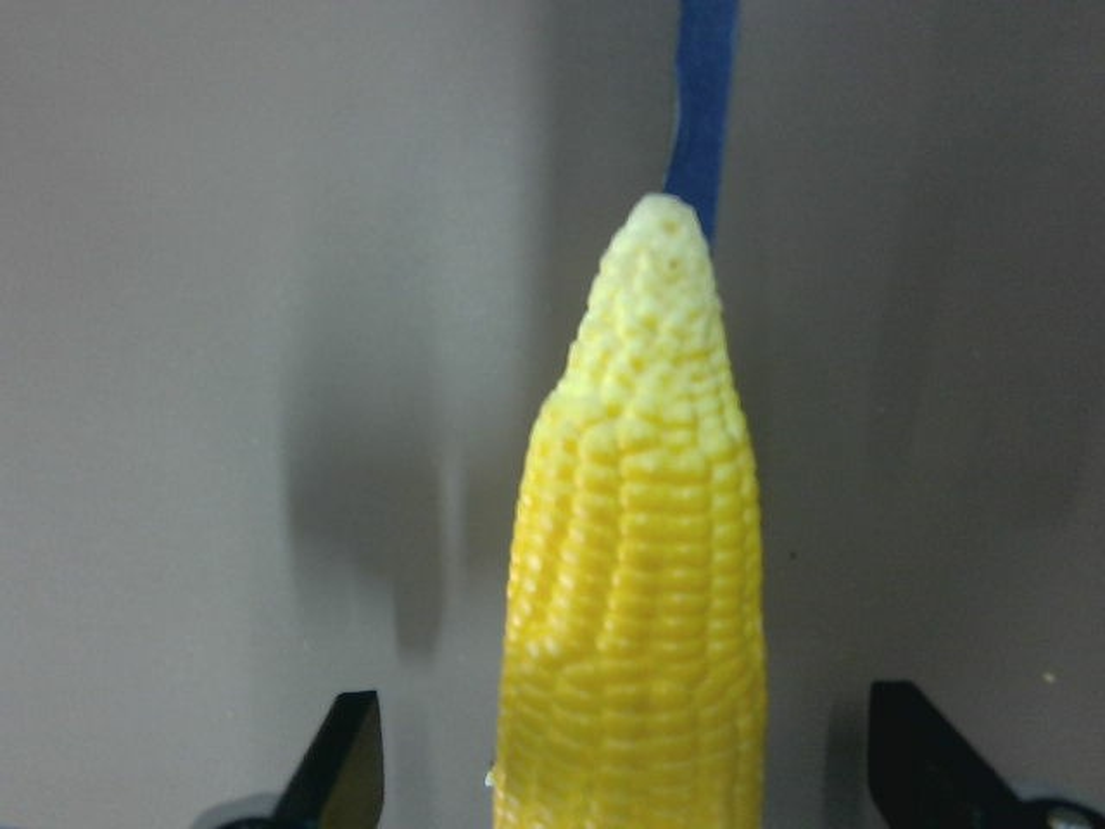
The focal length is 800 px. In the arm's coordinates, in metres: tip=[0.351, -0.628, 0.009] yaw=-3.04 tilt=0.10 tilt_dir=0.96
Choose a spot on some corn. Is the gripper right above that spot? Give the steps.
Corn: at (629, 586)
Going straight down, the gripper lands at: (618, 670)
Error right in the picture ~ 0.002 m
Error up in the picture ~ 0.041 m
Picture right, in the arm's axes = (cos(yaw), sin(yaw)) = (cos(-3.04), sin(-3.04)) = (-0.995, -0.101)
Picture up, in the arm's axes = (-sin(yaw), cos(yaw)) = (0.101, -0.995)
Move = error right * picture right + error up * picture up = 0.002 * (-0.995, -0.101) + 0.041 * (0.101, -0.995) = (0.002, -0.041) m
Goal = tip + move = (0.351, -0.628) + (0.002, -0.041) = (0.353, -0.669) m
Length of the move = sqrt(0.002**2 + (-0.041)**2) = 0.041 m
Lined up (within 0.02 m)? 0.041 >= 0.02, so no
